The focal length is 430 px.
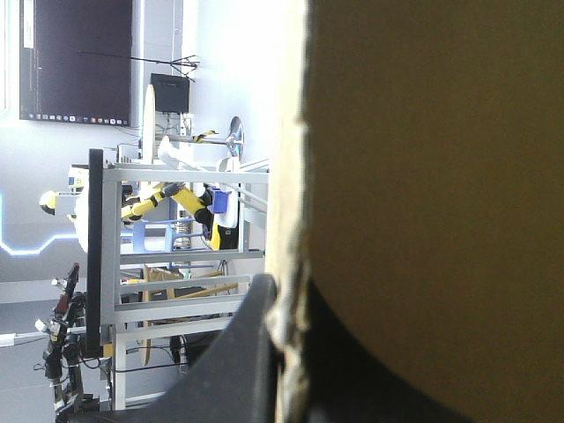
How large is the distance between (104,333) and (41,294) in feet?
11.462

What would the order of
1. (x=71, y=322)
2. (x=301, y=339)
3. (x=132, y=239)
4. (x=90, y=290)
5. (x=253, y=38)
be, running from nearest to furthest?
(x=301, y=339), (x=90, y=290), (x=71, y=322), (x=253, y=38), (x=132, y=239)

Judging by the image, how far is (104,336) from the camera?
6.174 feet

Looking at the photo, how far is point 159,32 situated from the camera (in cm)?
540.7

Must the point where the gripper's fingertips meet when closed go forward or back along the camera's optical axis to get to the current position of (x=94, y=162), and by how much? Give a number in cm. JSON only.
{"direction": "forward", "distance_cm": 153.7}

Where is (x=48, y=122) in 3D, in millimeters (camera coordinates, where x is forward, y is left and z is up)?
(5058, 2649, 781)

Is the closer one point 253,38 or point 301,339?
point 301,339

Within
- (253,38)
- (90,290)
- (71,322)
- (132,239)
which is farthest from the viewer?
(132,239)

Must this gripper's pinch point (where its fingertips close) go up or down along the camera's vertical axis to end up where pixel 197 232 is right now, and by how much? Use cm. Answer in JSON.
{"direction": "down", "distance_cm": 42.8}

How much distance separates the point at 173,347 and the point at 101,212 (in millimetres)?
2024

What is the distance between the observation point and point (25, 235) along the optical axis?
4.919m

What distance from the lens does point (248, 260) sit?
3283 millimetres

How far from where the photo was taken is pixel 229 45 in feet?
12.917

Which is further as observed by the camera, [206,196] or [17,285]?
[17,285]

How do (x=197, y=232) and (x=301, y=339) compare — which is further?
(x=197, y=232)

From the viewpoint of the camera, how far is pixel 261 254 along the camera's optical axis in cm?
304.9

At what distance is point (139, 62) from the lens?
17.612ft

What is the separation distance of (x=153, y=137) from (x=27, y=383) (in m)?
2.223

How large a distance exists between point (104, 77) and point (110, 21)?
66.5cm

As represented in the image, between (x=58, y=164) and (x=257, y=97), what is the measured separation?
3.068 m

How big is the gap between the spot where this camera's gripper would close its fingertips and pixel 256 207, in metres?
2.557

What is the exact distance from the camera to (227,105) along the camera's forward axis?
155.16 inches

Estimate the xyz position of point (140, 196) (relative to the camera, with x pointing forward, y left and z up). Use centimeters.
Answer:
(349.1, 110.3, -5.7)

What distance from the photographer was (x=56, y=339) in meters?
2.267

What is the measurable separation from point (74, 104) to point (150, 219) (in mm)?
1704

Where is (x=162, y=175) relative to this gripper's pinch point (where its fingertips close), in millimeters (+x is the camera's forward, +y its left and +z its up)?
(1674, 479, 89)

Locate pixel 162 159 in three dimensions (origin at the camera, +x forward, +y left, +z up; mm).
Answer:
(2419, 643, 171)
